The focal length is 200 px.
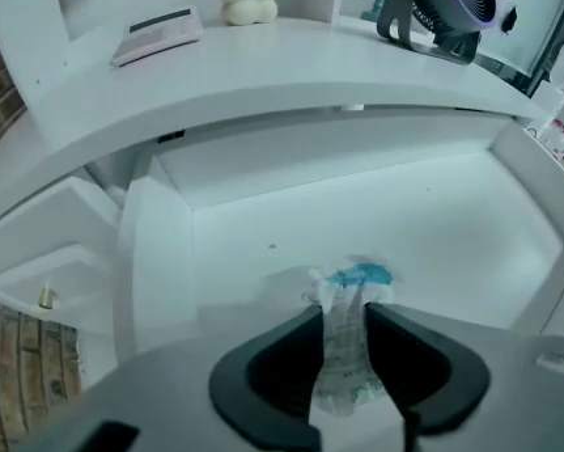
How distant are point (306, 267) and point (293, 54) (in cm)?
18.4

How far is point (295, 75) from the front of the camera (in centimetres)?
10.3

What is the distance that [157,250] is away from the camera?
0.137m

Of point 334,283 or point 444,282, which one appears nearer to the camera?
point 334,283

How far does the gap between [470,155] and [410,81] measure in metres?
0.254

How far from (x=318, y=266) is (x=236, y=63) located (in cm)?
17.8

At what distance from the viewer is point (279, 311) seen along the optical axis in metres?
0.156

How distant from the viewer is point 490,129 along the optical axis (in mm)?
178

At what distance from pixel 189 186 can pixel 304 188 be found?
111 millimetres

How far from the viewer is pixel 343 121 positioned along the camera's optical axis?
142mm

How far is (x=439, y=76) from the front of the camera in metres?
0.120

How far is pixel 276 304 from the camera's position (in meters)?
0.159

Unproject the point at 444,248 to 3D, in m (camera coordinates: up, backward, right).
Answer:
(-0.026, -0.157, 0.163)

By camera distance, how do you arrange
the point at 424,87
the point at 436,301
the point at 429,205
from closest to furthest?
the point at 424,87
the point at 436,301
the point at 429,205

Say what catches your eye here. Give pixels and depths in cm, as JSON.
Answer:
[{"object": "drawer", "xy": [450, 246], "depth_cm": 15.6}]

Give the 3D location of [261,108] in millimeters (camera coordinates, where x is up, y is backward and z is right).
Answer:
(66, -103, -15)

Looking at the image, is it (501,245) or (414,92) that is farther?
(501,245)

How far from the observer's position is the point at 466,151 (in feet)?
0.721
